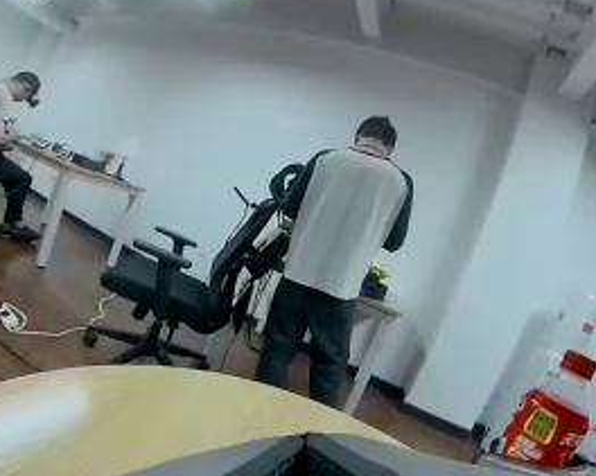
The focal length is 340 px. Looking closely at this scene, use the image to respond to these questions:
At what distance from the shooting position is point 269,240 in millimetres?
1510

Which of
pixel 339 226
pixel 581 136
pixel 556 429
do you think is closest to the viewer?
pixel 556 429

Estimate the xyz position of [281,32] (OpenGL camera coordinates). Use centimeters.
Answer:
(-14.5, 173.7, -265.9)

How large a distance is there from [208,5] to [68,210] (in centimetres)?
253.5

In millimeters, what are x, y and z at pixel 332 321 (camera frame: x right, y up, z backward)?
(131, -314, -1252)

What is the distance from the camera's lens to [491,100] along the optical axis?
7.219ft

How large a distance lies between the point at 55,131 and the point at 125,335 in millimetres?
3221

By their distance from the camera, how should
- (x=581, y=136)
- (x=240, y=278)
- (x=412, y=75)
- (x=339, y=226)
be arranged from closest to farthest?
(x=339, y=226) < (x=240, y=278) < (x=581, y=136) < (x=412, y=75)

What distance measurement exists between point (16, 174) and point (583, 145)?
3.842 m

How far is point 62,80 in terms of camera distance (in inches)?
135.34

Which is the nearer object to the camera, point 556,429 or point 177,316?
point 556,429

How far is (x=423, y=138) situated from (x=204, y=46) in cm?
212.5

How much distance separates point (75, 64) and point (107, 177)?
2290 mm

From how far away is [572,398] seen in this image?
217 millimetres

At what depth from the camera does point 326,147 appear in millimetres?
2524

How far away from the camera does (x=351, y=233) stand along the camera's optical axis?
1208mm

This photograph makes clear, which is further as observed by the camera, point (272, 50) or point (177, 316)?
point (272, 50)

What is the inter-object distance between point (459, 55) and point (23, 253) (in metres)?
3.416

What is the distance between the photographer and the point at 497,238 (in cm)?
203.6

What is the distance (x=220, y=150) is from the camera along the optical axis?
276.7 cm

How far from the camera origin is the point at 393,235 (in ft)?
4.177

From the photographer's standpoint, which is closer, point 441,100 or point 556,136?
point 556,136

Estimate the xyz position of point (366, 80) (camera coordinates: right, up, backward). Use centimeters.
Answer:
(51.9, 121.0, -246.1)
